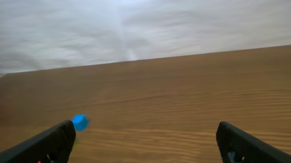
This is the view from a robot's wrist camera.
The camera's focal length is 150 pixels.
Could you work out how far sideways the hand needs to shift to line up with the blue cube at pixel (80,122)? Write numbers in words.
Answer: Sixteen centimetres to the left.
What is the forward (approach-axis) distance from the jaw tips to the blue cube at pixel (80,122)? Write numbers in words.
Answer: Nineteen centimetres.
